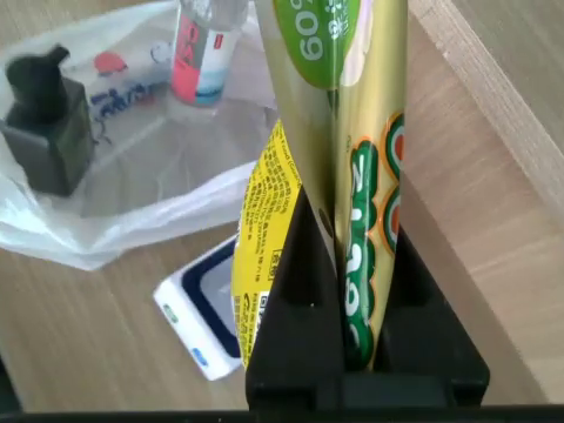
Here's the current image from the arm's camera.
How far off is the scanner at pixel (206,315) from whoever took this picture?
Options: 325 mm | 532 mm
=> 325 mm
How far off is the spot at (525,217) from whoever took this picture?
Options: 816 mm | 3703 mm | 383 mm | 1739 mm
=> 383 mm
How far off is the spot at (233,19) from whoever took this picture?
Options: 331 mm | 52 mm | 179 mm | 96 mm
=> 331 mm
